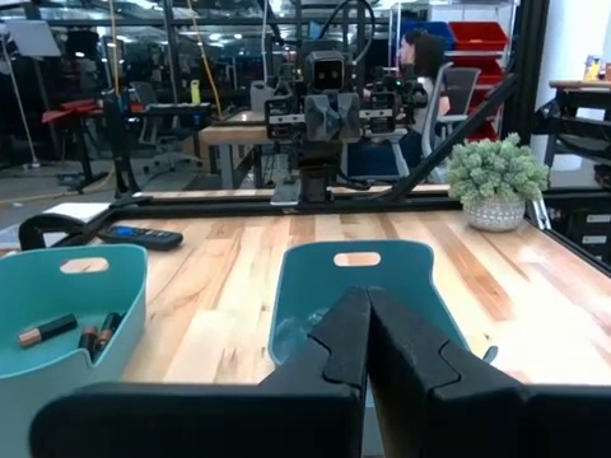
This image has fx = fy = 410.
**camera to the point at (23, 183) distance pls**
4.09 meters

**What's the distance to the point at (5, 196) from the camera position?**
3.69 meters

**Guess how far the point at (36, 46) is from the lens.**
3.86 meters

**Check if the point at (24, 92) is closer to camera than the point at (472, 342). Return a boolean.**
False

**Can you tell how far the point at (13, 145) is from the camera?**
4.45 meters

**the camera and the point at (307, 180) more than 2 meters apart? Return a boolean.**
False

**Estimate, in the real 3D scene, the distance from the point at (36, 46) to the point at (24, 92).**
0.62 meters

